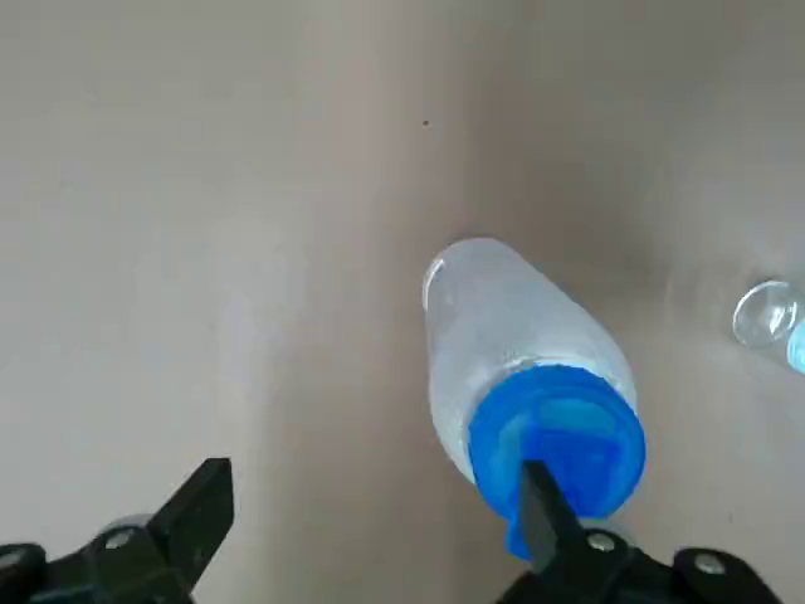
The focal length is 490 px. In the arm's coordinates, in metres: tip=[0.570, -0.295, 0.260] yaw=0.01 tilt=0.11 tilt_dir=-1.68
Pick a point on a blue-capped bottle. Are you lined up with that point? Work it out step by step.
Blue-capped bottle: pixel (532, 383)
Going straight down, the gripper lands at: (403, 297)
Error right in the picture ≈ 0.048 m
Error up in the picture ≈ 0.028 m (measured in the arm's xy plane; from this camera angle, the point appears below the landing spot)
Picture right, in the arm's axes = (cos(yaw), sin(yaw)) = (cos(0.01), sin(0.01)) = (1.000, 0.010)
Picture up, in the arm's axes = (-sin(yaw), cos(yaw)) = (-0.010, 1.000)
Move = error right × picture right + error up × picture up = 0.048 × (1.000, 0.010) + 0.028 × (-0.010, 1.000) = (0.048, 0.028) m
New position = tip + move = (0.570, -0.295) + (0.048, 0.028) = (0.618, -0.267) m
Length of the move = √(0.048² + 0.028²) = 0.056 m
Lined up (within 0.02 m)? 0.056 ≥ 0.02, so no
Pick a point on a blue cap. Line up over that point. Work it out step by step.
Blue cap: pixel (557, 415)
Going straight down, the gripper lands at: (403, 297)
Error right in the picture ≈ 0.054 m
Error up in the picture ≈ 0.019 m (measured in the arm's xy plane; from this camera angle, the point appears below the landing spot)
Picture right, in the arm's axes = (cos(yaw), sin(yaw)) = (cos(0.01), sin(0.01)) = (1.000, 0.010)
Picture up, in the arm's axes = (-sin(yaw), cos(yaw)) = (-0.010, 1.000)
Move = error right × picture right + error up × picture up = 0.054 × (1.000, 0.010) + 0.019 × (-0.010, 1.000) = (0.054, 0.020) m
New position = tip + move = (0.570, -0.295) + (0.054, 0.020) = (0.624, -0.275) m
Length of the move = √(0.054² + 0.020²) = 0.058 m
Lined up to begin with (within 0.02 m)? 0.058 ≥ 0.02, so no
